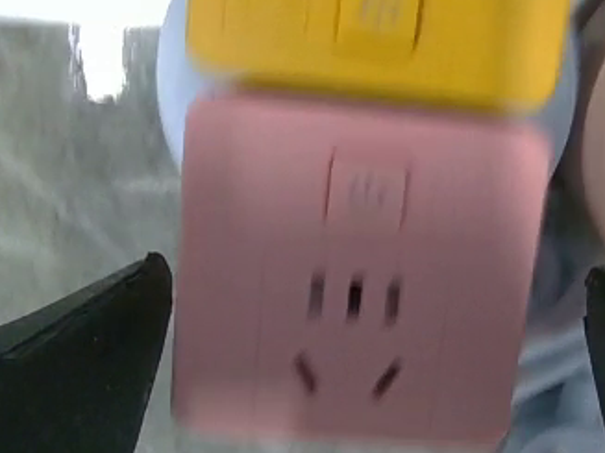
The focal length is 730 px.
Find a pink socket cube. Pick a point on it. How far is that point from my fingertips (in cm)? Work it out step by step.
Where the fingertips would meet: at (375, 281), depth: about 14.9 cm
Pink socket cube: at (359, 237), depth: about 11.5 cm
Forward = object depth - fingertip depth = 11.5 - 14.9 = -3.4 cm
Right of the fingertips: about -0.1 cm
Down from the fingertips: about -1.1 cm
Distance = sqrt(forward^2 + right^2 + down^2) = sqrt((-3.4)^2 + (-0.1)^2 + (-1.1)^2) = 3.6 cm
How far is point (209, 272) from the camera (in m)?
0.116
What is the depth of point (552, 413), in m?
0.229
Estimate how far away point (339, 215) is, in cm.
11.4
